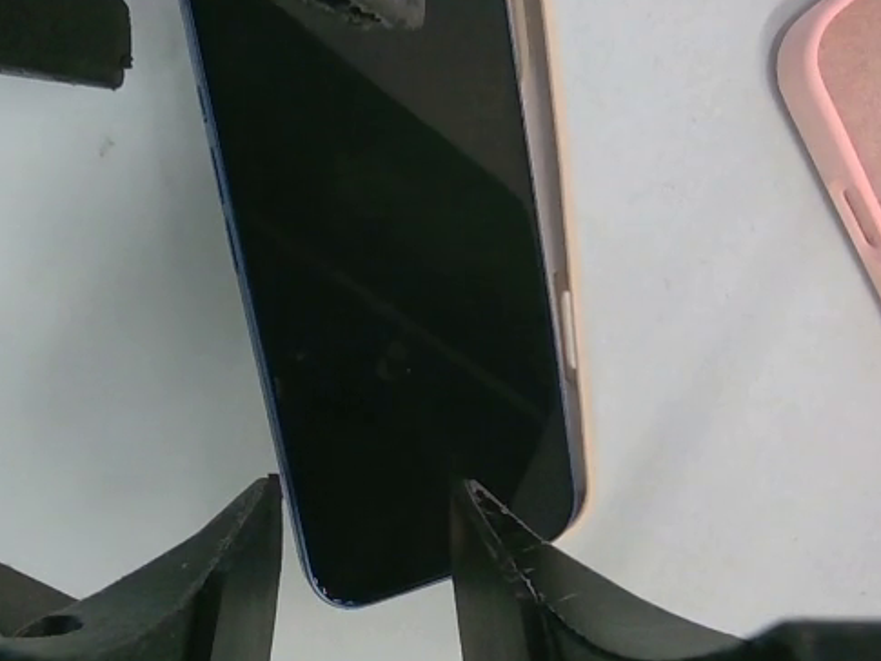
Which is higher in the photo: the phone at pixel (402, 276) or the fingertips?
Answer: the phone at pixel (402, 276)
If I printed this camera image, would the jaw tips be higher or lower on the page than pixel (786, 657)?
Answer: higher
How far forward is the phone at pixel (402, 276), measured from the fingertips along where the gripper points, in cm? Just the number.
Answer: 4.2
